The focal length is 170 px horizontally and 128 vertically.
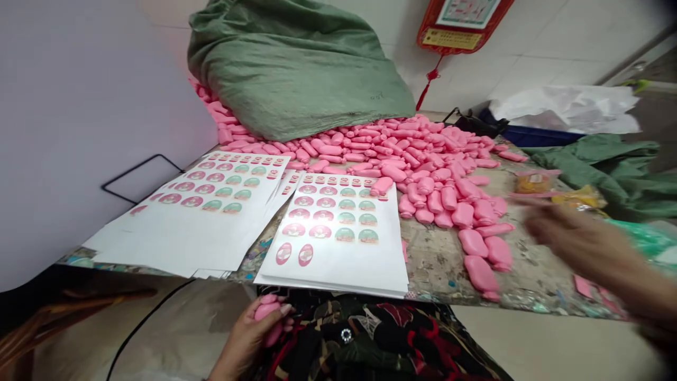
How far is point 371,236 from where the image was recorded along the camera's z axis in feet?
1.13

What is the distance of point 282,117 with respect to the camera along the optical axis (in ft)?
1.70

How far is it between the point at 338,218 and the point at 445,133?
2.039ft

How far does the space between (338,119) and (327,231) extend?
0.47m

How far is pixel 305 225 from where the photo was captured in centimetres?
35.2

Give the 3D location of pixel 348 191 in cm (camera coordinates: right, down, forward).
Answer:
(1.7, 0.8, 43.4)

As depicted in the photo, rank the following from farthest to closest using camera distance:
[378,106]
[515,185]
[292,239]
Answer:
[378,106], [515,185], [292,239]

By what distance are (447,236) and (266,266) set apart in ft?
1.26

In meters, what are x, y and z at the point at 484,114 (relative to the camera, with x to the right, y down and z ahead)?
(0.872, -0.606, 1.018)

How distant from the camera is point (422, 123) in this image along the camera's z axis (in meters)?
0.57

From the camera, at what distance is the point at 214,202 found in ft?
1.27

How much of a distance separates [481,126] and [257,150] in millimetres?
916

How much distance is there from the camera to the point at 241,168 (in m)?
0.45

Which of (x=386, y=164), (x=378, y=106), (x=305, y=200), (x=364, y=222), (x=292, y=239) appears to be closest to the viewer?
(x=292, y=239)

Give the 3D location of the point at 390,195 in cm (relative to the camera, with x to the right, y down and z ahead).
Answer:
(12.6, 2.0, 43.4)

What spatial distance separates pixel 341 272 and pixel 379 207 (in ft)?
0.65

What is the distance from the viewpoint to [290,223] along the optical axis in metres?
0.35

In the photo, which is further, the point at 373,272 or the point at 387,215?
the point at 387,215

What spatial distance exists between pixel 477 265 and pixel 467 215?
0.426 feet

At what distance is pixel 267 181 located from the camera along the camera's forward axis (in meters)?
0.43

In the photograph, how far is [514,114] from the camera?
726 mm

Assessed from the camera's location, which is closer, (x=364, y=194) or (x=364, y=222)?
(x=364, y=222)
